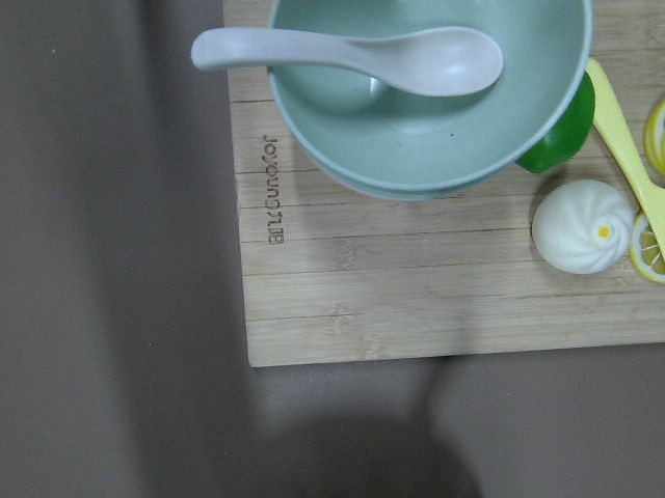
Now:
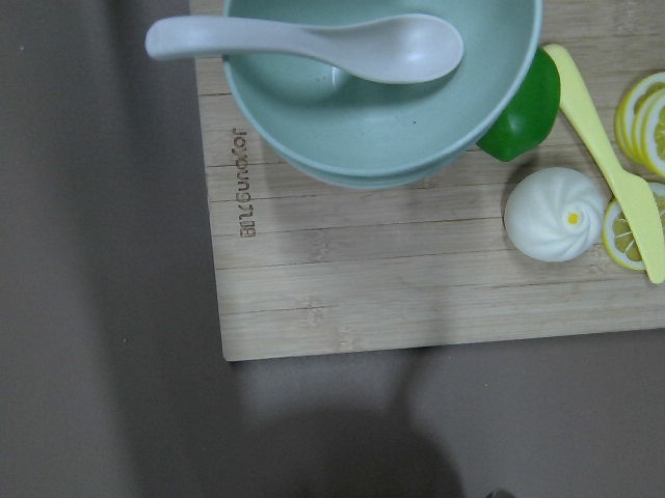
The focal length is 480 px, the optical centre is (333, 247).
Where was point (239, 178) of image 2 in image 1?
[269, 185]
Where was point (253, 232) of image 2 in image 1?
[281, 239]
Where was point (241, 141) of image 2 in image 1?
[272, 148]
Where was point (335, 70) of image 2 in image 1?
[373, 81]
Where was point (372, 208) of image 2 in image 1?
[400, 216]
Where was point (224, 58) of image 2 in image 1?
[269, 69]
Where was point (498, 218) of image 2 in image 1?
[525, 229]
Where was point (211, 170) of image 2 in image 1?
[241, 177]
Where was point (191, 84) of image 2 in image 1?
[222, 90]
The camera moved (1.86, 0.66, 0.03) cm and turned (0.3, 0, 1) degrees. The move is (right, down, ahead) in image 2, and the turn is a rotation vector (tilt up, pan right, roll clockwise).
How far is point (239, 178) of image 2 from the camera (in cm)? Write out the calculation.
In image 1: (269, 185)
Lens distortion: small
With the camera's turn undone = (269, 185) rotated by (-0.3, 0, -1) degrees = (268, 189)
Disparity in x = 268 − 239 = 29 px
Pixels from centre = 268 − 333 = -65 px
Depth = (focal length × move right − pixels from centre × move ahead) ÷ disparity = (480 × 1.86 − (-65) × 0.03) ÷ 29 = (892.8 − (-1.95)) ÷ 29 = 894.75 ÷ 29 = 30.9 cm
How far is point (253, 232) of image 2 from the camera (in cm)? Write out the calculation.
In image 1: (281, 239)
Lens distortion: small
With the camera's turn undone = (281, 239) rotated by (-0.3, 0, -1) degrees = (281, 242)
Disparity in x = 281 − 253 = 28 px
Pixels from centre = 281 − 333 = -52 px
Depth = (focal length × move right − pixels from centre × move ahead) ÷ disparity = (480 × 1.86 − (-52) × 0.03) ÷ 28 = (892.8 − (-1.56)) ÷ 28 = 894.36 ÷ 28 = 31.9 cm
